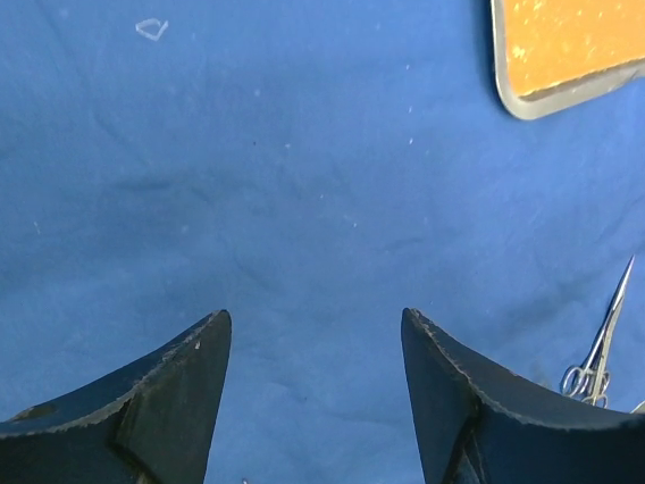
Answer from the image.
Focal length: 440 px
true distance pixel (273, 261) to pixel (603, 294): 35 centimeters
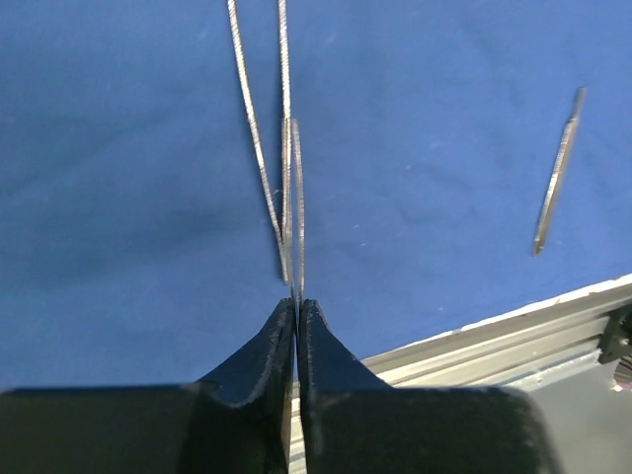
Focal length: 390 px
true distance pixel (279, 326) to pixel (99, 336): 12 centimeters
